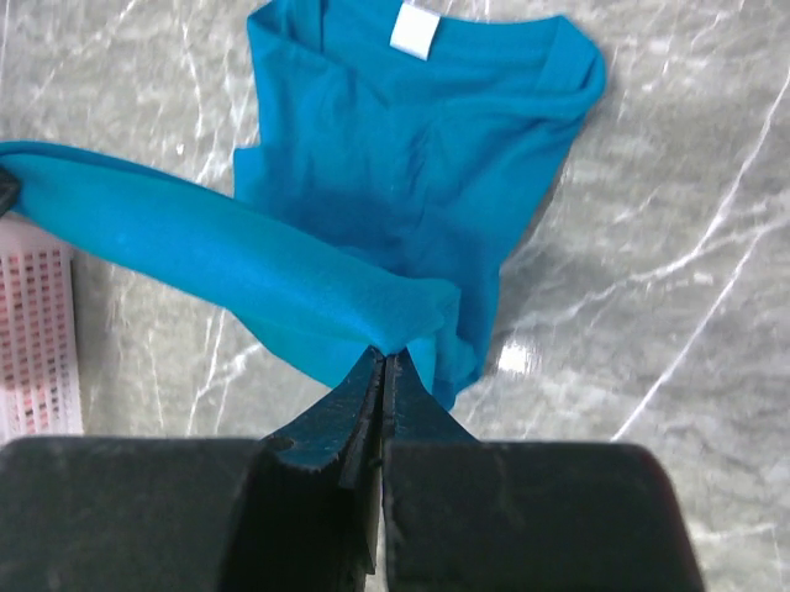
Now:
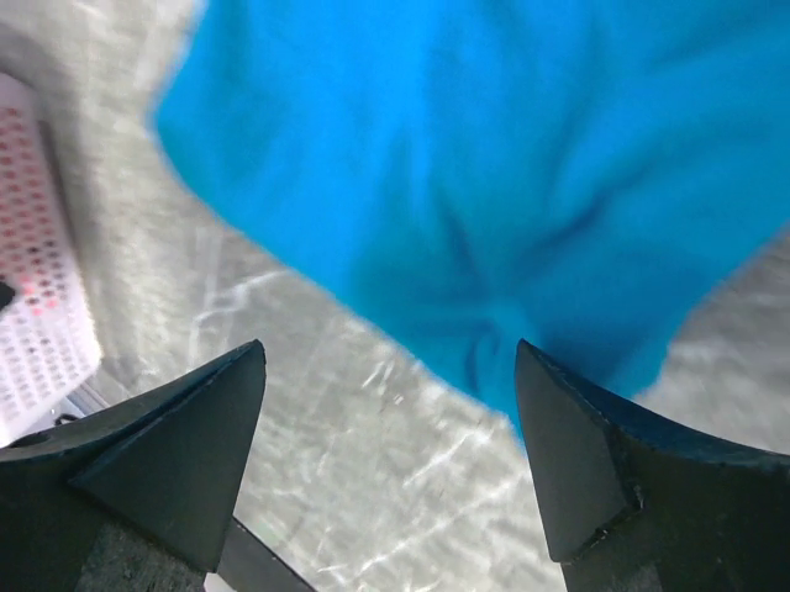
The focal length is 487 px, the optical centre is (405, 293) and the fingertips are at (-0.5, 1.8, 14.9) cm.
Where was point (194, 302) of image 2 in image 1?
[196, 382]
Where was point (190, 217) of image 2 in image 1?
[203, 310]
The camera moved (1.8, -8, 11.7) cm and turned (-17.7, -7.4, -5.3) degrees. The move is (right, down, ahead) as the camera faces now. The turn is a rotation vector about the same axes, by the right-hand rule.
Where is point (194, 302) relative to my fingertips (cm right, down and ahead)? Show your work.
Match in image 1: (196, 382)
Lens distortion: small
Without the rotation = (196, 382) rotated by (17.7, 7.4, 5.3) degrees = (268, 214)
Parallax in y = 214 − 302 = -88 px
Pixels from centre = 214 − 293 = -79 px
Depth = (focal length × move down − pixels from centre × move ahead) / parallax = (487 × (-8) − (-79) × 11.7) / (-88) = (-3896 − (-924.3)) / (-88) = -2971.7 / (-88) = 33.8 cm
Right of the camera = (x − centre x) × depth / focal length = (194 − 405) × 33.8 / 487 = -14.6 cm
Down from the camera = (y − centre y) × depth / focal length = (302 − 293) × 33.8 / 487 = 0.6 cm
From the fingertips = (right, down, depth) − fingertips = (-14.6, 0.6, 33.8) − (-0.5, 1.8, 14.9) = (-14.1, -1.2, 18.9) cm
Between the fingers? no
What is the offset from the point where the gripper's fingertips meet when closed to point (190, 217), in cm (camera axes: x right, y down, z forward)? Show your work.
Match in image 1: (203, 310)
Lens distortion: small
Without the rotation = (203, 310) rotated by (17.7, 7.4, 5.3) degrees = (273, 143)
Parallax in x = 273 − 190 = 83 px
Pixels from centre = 273 − 405 = -132 px
Depth = (focal length × move right − pixels from centre × move ahead) / parallax = (487 × 1.8 − (-132) × 11.7) / 83 = (876.6 − (-1544.4)) / 83 = 2421 / 83 = 29.2 cm
Right of the camera = (x − centre x) × depth / focal length = (190 − 405) × 29.2 / 487 = -12.9 cm
Down from the camera = (y − centre y) × depth / focal length = (217 − 293) × 29.2 / 487 = -4.6 cm
From the fingertips = (right, down, depth) − fingertips = (-12.9, -4.6, 29.2) − (-0.5, 1.8, 14.9) = (-12.4, -6.4, 14.3) cm
Between the fingers? no
